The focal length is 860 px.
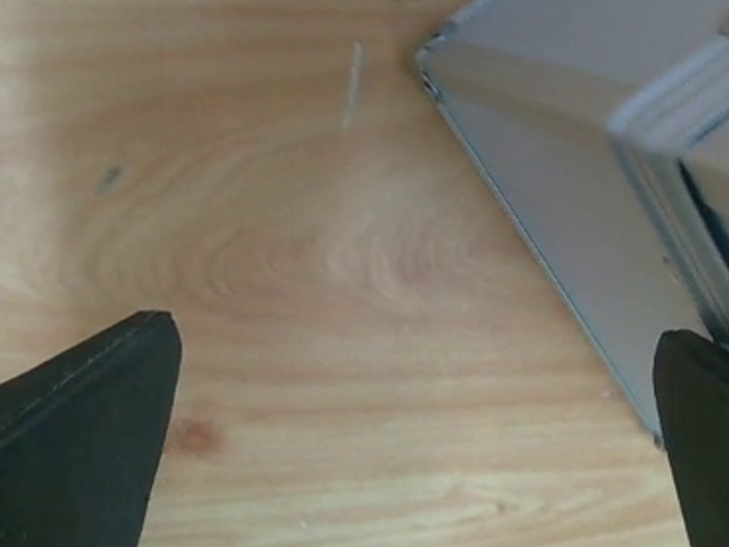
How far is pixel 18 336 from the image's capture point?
220 millimetres

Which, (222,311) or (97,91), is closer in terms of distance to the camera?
(97,91)

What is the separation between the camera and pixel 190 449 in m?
0.241

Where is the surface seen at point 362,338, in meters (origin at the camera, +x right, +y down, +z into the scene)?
(0.000, 0.018, 0.241)

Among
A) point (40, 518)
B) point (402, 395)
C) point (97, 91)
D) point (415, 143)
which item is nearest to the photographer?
point (40, 518)

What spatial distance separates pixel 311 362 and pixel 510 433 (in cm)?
6.9

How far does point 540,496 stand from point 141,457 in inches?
6.69

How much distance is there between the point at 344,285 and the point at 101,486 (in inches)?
4.76

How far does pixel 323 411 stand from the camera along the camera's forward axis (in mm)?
246

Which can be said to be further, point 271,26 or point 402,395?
point 402,395

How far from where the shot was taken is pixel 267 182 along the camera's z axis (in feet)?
0.724

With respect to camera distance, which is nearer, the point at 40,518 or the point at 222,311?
the point at 40,518

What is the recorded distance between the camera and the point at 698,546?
125 mm

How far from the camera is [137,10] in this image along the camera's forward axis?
0.657ft

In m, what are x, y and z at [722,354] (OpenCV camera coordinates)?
(0.053, 0.012, 0.123)

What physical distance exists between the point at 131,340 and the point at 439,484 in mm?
153

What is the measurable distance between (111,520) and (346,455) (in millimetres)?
132

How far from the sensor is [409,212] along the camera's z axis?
0.232 meters

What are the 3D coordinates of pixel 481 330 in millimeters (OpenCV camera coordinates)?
(34, 17, 249)

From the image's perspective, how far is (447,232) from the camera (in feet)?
0.776

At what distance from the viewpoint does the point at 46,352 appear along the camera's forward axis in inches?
8.76

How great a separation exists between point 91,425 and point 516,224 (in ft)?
0.475

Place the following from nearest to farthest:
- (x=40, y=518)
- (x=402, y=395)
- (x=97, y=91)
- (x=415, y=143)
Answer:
1. (x=40, y=518)
2. (x=97, y=91)
3. (x=415, y=143)
4. (x=402, y=395)
